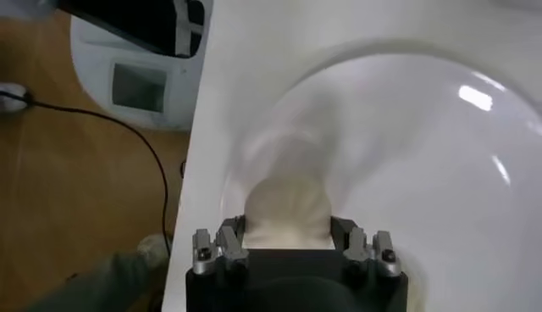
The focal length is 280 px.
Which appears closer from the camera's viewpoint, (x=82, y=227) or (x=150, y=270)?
(x=150, y=270)

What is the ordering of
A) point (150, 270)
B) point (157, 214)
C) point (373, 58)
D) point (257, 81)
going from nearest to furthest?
point (373, 58)
point (257, 81)
point (150, 270)
point (157, 214)

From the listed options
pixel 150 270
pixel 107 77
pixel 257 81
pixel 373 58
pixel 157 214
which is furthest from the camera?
pixel 157 214

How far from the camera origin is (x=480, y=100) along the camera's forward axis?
24.1 centimetres

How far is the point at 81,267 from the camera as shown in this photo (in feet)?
3.74

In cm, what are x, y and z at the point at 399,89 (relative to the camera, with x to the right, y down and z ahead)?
(11.3, -6.1, 25.0)

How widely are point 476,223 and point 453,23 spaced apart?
19.1 centimetres

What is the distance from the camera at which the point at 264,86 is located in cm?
28.0

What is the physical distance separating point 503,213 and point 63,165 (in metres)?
1.39

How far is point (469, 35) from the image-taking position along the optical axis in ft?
0.86

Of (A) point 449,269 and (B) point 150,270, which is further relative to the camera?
(B) point 150,270

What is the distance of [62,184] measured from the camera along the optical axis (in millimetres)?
1135

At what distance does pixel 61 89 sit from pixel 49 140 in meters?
0.21

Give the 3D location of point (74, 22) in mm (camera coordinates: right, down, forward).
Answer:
(-618, -417, 851)

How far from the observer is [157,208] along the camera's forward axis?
1.10m

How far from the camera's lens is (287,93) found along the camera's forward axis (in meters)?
0.25

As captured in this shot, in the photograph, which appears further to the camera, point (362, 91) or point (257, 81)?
point (257, 81)

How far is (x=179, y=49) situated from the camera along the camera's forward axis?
0.80 meters

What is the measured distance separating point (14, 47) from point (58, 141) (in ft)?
1.41

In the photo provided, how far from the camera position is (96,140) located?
1.11 m

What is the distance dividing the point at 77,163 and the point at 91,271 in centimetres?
47.2

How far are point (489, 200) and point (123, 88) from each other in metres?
0.92

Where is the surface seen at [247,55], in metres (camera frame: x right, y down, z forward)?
(-0.027, -0.103, 0.281)
